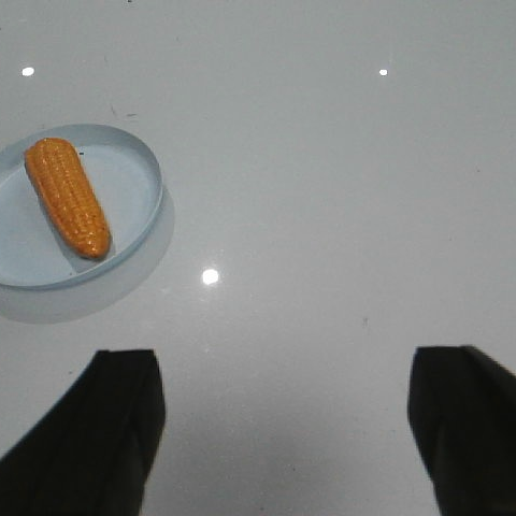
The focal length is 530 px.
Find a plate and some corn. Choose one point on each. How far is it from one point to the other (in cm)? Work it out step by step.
Plate: pixel (4, 239), depth ≈ 46.8 cm
Corn: pixel (55, 171), depth ≈ 45.4 cm
Difference across the image ≈ 7.6 cm
Depth difference = 46.8 - 45.4 = 1.4 cm
Total distance = sqrt(difference across the image^2 + depth difference^2) = sqrt(7.6^2 + 1.4^2) = 7.7 cm
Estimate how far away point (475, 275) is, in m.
0.42
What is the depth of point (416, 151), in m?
0.49
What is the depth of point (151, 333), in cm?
40.7
